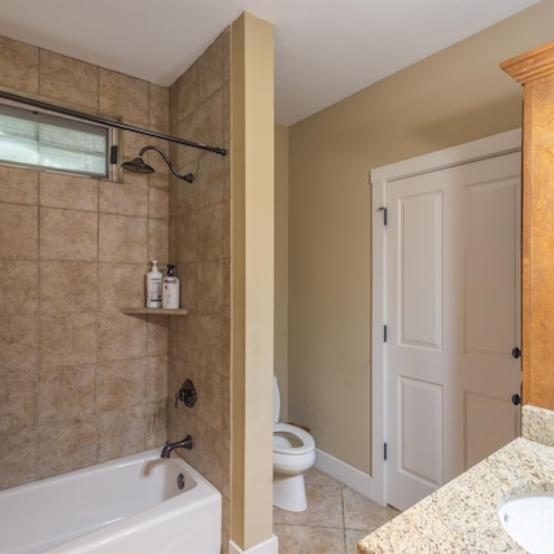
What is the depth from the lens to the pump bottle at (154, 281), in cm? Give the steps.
Edges: (154, 260), (154, 308)
Physical span across the view ≈ 27.6 cm
Span in pixels = 308 − 260 = 48 px
Focal length ≈ 380 px
Depth = focal length × physical span / span in pixels = 380 × 27.6 / 48 = 218.5 cm
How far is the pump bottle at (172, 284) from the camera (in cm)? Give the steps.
Edges: (171, 264), (171, 309)
Physical span across the view ≈ 25.4 cm
Span in pixels = 309 − 264 = 45 px
Depth = focal length × physical span / span in pixels = 380 × 25.4 / 45 = 214.5 cm
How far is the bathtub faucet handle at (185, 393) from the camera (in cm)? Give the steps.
Edges: (188, 378), (188, 408)
Physical span across the view ≈ 16.4 cm
Span in pixels = 408 − 378 = 30 px
Depth = focal length × physical span / span in pixels = 380 × 16.4 / 30 = 207.7 cm
